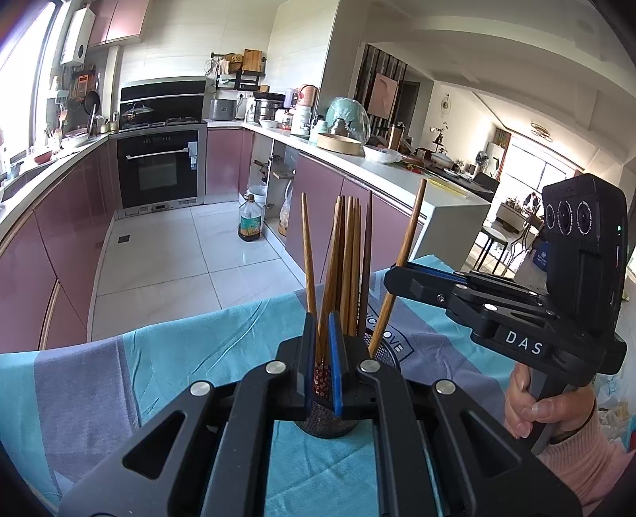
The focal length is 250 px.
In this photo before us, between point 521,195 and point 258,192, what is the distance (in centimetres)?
517.9

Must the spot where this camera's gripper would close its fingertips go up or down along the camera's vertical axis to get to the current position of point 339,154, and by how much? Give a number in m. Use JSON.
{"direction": "up", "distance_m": 0.487}

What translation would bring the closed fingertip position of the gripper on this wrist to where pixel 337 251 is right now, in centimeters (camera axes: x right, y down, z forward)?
(1.6, -3.8, 8.9)

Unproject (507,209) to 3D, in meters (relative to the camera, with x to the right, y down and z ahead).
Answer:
(3.305, -0.803, 3.316)

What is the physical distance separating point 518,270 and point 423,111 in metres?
3.061

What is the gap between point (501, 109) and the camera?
3.207 metres

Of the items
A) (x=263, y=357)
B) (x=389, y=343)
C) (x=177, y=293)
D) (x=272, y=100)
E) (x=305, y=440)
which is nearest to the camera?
(x=305, y=440)

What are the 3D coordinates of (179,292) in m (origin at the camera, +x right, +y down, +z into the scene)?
(-0.786, 0.208, 1.198)

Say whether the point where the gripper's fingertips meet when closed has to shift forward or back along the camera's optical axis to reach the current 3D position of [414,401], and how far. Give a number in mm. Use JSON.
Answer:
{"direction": "back", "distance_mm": 66}

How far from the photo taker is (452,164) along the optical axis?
1974 mm

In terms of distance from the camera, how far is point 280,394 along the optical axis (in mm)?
68

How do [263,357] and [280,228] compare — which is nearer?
[263,357]

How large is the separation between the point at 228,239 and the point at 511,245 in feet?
12.380

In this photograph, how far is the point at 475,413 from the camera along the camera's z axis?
0.049 metres

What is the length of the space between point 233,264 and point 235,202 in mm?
982

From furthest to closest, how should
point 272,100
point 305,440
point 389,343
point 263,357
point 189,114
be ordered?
point 189,114
point 272,100
point 389,343
point 263,357
point 305,440

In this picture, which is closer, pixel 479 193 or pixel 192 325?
pixel 192 325

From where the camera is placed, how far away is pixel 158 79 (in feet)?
4.732

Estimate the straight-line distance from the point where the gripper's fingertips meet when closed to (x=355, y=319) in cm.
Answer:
9.3

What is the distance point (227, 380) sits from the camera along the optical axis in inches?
9.27

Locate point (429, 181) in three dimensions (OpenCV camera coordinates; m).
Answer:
(0.484, -0.325, 0.973)

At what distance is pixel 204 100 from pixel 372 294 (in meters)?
2.479

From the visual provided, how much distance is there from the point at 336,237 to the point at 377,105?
359.9 cm

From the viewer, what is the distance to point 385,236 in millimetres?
845

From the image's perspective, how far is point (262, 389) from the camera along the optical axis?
0.216 ft

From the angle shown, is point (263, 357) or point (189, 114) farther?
point (189, 114)

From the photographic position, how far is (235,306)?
324 millimetres
